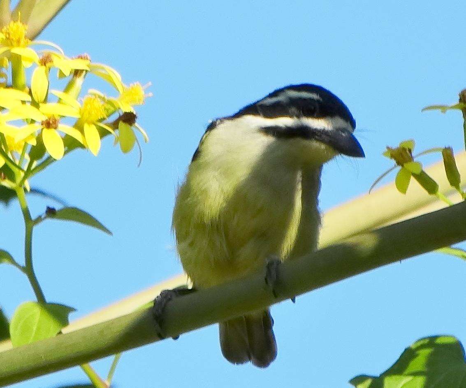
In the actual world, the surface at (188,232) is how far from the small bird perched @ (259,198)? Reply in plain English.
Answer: A string stretched from the surface at (188,232) to the small bird perched @ (259,198) would measure 0.026 metres.
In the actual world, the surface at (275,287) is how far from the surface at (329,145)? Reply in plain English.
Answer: A string stretched from the surface at (275,287) to the surface at (329,145) would measure 0.092 metres.
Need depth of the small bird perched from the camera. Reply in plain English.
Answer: The small bird perched sits 0.331 metres from the camera.
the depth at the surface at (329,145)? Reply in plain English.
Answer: The camera's distance to the surface at (329,145) comes out to 0.314 metres.
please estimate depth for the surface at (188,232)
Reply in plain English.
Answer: The surface at (188,232) sits 0.343 metres from the camera.
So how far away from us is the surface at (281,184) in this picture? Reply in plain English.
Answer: By my estimate, the surface at (281,184) is 0.334 metres from the camera.
